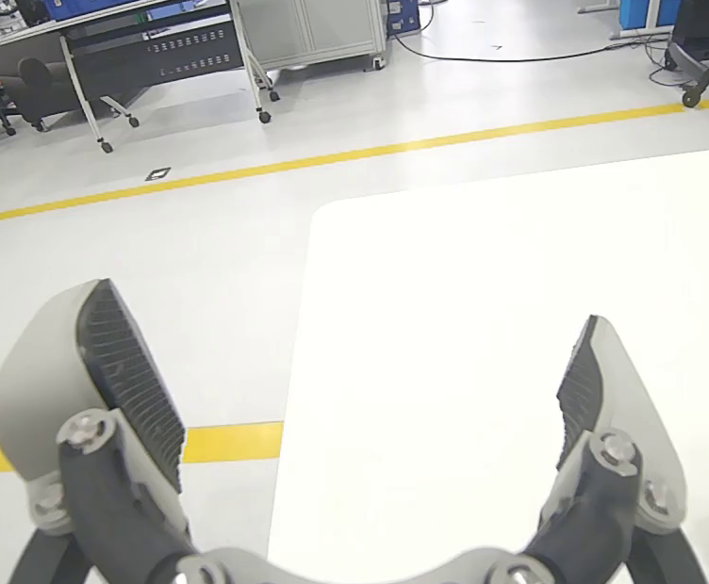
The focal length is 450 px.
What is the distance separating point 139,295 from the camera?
1.69 meters

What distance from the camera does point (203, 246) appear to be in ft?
5.98

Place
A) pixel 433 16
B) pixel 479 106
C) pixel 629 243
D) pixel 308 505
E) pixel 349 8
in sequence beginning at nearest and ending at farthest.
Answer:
pixel 308 505, pixel 629 243, pixel 479 106, pixel 349 8, pixel 433 16

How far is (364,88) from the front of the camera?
9.107ft

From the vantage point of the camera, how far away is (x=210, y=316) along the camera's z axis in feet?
5.00

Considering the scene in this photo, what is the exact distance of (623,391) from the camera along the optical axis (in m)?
0.09

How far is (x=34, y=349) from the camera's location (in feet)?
0.29

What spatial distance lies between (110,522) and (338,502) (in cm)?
23.8

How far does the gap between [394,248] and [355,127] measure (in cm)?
211.1

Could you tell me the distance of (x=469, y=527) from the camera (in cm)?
25.9

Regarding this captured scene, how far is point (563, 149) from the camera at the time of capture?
1.89 metres

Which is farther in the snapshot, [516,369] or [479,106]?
[479,106]

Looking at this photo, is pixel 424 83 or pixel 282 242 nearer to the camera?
pixel 282 242

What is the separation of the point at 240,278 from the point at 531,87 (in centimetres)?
187.1

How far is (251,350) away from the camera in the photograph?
4.548 feet

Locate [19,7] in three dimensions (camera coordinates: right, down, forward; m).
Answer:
(-2.154, -1.828, 2.806)

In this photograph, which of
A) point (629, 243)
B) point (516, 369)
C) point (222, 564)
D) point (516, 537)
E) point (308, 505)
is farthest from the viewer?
point (629, 243)

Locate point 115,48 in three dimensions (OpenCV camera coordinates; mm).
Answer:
(-1405, -1430, 2626)

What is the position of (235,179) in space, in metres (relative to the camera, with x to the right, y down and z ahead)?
(-0.569, -0.537, 2.166)

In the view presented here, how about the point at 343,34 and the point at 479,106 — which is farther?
the point at 343,34

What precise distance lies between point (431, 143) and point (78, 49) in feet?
7.16

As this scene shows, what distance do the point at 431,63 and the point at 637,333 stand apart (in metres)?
2.98

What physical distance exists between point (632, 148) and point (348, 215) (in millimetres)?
1813
